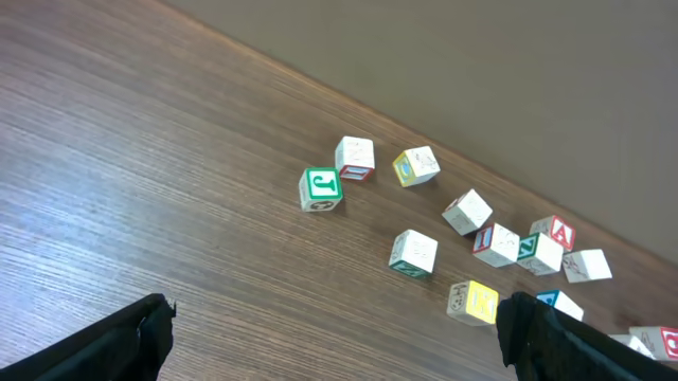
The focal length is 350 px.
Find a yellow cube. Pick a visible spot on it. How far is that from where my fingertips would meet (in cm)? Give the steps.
Where the fingertips would meet: pixel (336, 312), depth ≈ 9.5 cm
Yellow cube: pixel (473, 302), depth ≈ 30.0 cm
Ahead = object depth - fingertip depth = 30.0 - 9.5 = 20.5 cm
Right of the fingertips ≈ 11.8 cm
Down from the fingertips ≈ 6.4 cm
Total distance = sqrt(ahead^2 + right^2 + down^2) = sqrt(20.5^2 + 11.8^2 + 6.4^2) = 24.5 cm
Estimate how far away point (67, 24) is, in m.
0.321
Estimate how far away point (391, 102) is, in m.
0.383
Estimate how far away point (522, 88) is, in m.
0.315
